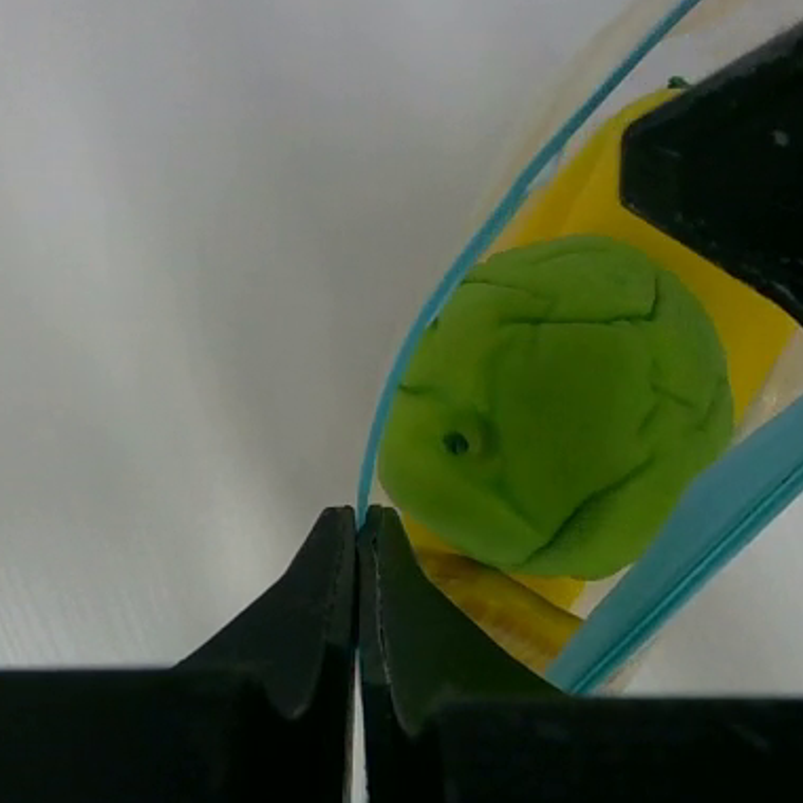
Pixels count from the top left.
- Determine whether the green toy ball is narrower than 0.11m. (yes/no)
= yes
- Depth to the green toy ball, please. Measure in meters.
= 0.139
